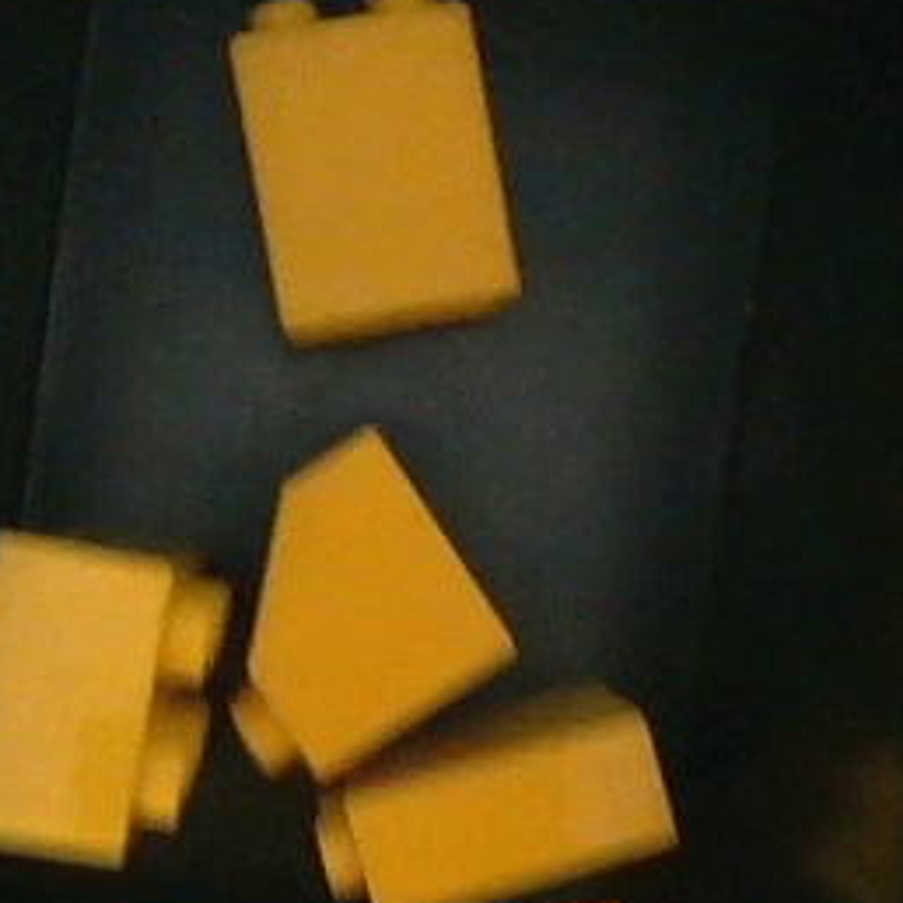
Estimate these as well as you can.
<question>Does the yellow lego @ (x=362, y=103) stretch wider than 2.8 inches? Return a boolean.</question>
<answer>False</answer>
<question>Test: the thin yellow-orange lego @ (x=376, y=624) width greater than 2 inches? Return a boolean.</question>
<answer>False</answer>
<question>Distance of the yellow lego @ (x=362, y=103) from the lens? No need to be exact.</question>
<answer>Roughly 7 inches.</answer>
